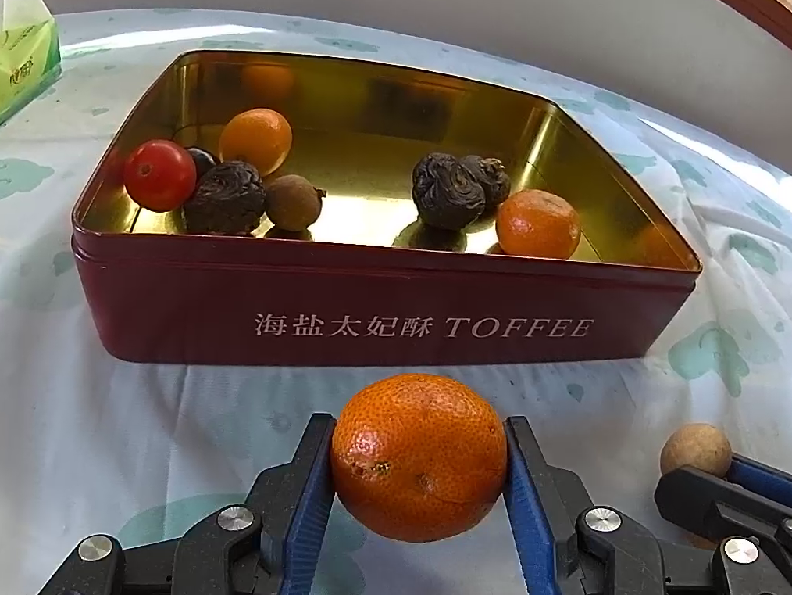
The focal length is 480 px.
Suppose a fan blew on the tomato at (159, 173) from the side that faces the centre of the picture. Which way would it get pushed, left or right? Left
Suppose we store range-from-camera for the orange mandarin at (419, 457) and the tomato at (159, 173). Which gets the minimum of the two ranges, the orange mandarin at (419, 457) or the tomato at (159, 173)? The orange mandarin
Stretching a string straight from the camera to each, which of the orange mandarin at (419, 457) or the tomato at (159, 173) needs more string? The tomato
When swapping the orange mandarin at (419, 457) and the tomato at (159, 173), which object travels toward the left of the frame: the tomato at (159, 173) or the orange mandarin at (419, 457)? The orange mandarin
